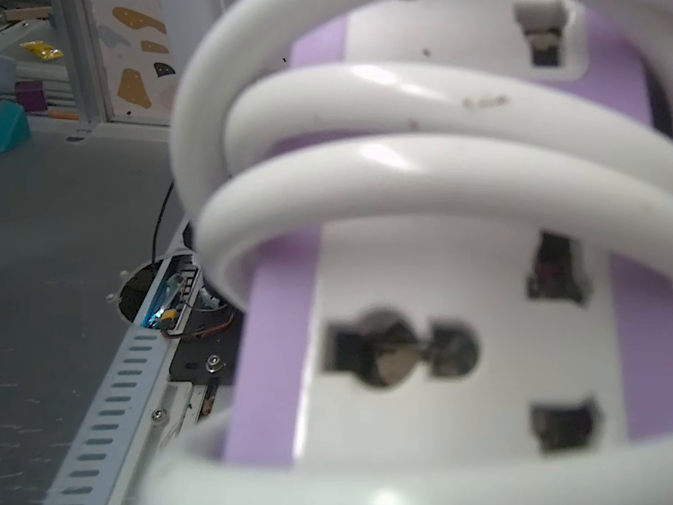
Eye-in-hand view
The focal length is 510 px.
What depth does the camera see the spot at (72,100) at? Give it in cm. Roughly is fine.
~80 centimeters

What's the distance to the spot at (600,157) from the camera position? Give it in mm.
~47 millimeters

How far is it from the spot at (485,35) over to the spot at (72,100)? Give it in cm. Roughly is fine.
~85 centimeters

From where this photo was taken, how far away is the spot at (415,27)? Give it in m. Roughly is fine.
~0.06 meters

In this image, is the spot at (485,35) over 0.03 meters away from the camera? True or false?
true

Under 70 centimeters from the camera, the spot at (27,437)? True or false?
true

